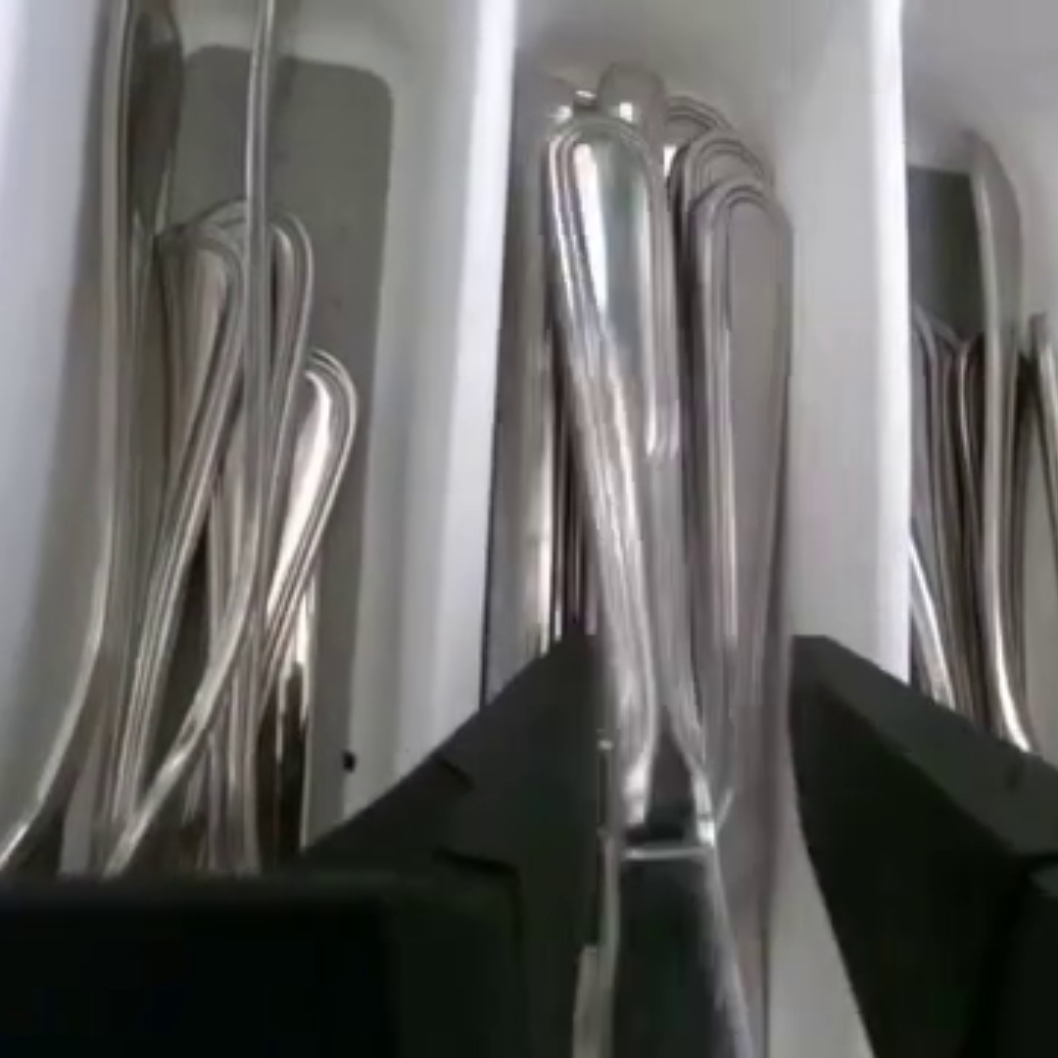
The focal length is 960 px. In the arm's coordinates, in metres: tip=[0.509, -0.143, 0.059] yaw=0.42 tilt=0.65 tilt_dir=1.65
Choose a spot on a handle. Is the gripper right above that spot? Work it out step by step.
Handle: at (665, 880)
Spot straight below the gripper: (606, 707)
Error right in the picture ≈ 0.009 m
Error up in the picture ≈ -0.026 m
Picture right, in the arm's axes = (cos(yaw), sin(yaw)) = (cos(0.42), sin(0.42)) = (0.913, 0.408)
Picture up, in the arm's axes = (-sin(yaw), cos(yaw)) = (-0.408, 0.913)
Move = error right · picture right + error up · picture up = 0.009 · (0.913, 0.408) + (-0.026) · (-0.408, 0.913) = (0.019, -0.020) m
Target = tip + move = (0.509, -0.143) + (0.019, -0.020) = (0.528, -0.163) m
Length of the move = √(0.019² + (-0.020)²) = 0.028 m
Lined up (within 0.02 m)? 0.028 ≥ 0.02, so no
